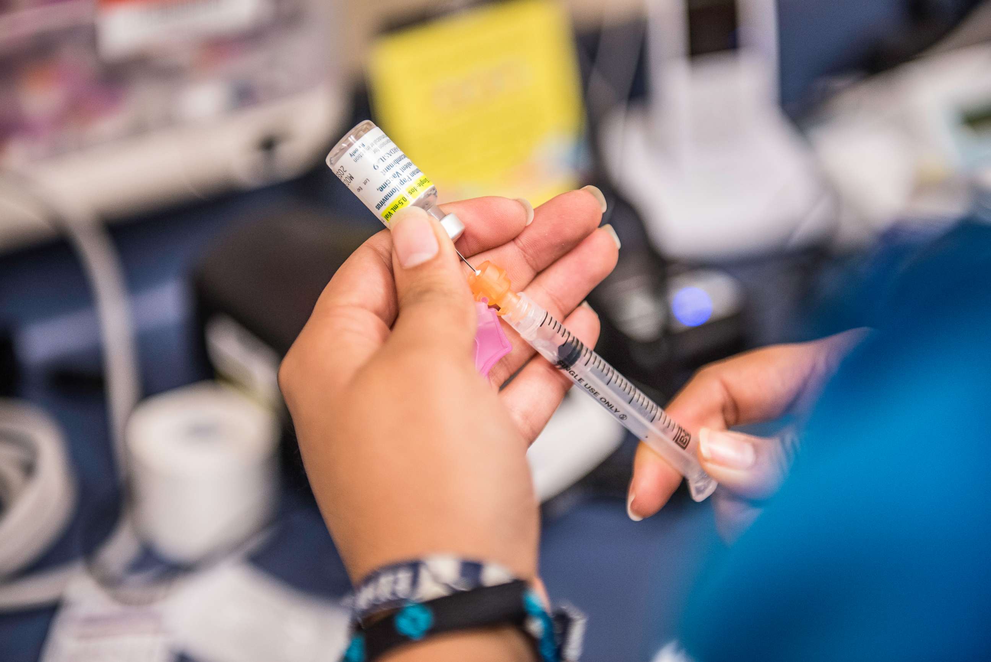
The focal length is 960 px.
1. From the camera's point of view, is the vaccine vial at 385,176 or the roll of white tape at 202,470 farther away?
The roll of white tape.
2. distance camera the syringe barrel at 611,393
Approx. 10.1 inches.
3. Find how much deeper pixel 231,130 is than pixel 203,515 in this image.
Approx. 3.0 inches.
